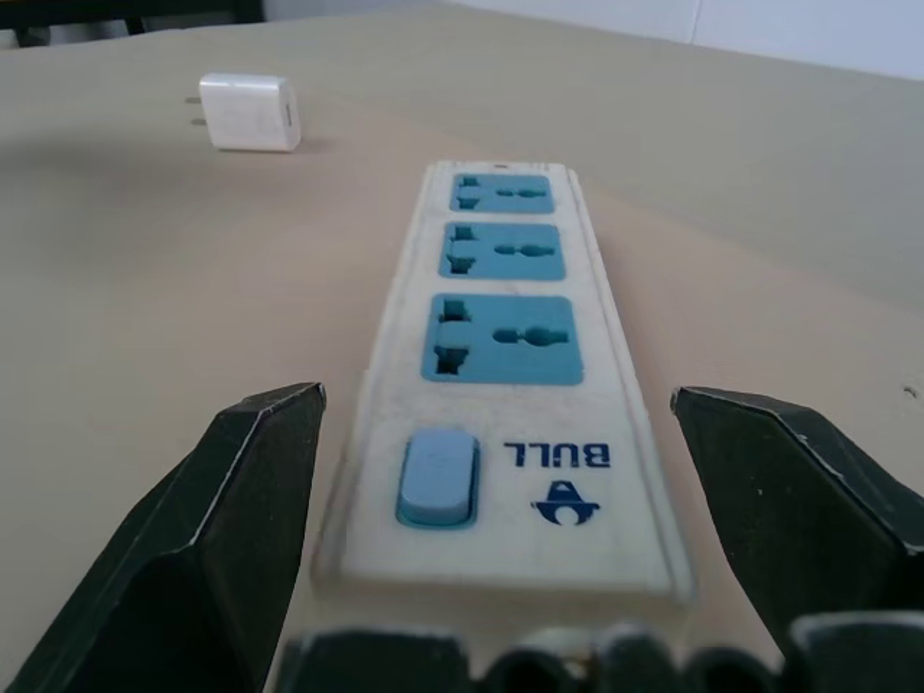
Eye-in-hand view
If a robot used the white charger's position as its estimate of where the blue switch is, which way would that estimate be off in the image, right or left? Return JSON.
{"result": "left"}
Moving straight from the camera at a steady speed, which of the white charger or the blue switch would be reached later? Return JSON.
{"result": "the white charger"}
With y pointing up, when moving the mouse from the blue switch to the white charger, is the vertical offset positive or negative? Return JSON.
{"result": "positive"}
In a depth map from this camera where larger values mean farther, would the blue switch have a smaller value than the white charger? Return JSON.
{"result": "yes"}
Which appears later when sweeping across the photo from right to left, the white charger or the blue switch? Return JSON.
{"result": "the white charger"}
